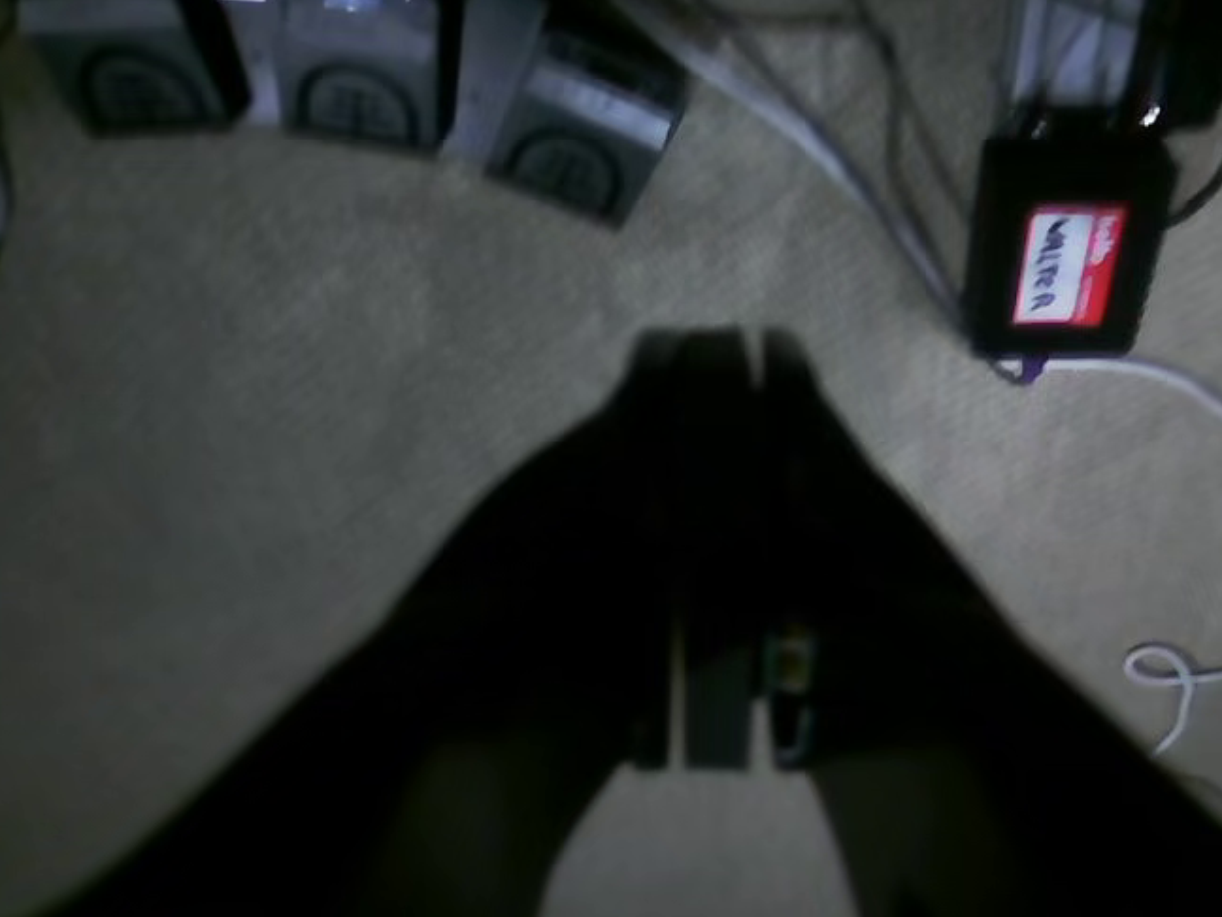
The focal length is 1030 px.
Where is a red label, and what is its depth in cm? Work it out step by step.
Position in the image: (1068, 255)
Edge pixels: (1059, 327), (1079, 202)
Apparent size = sqrt((1079 - 1059)^2 + (327 - 202)^2) = 127 px
Physical size ≈ 6.9 cm
Depth = focal length * physical size / apparent size = 1030 * 6.9 / 127 = 56.0 cm
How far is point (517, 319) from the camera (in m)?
0.654
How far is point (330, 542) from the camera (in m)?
0.798
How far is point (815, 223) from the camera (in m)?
0.601
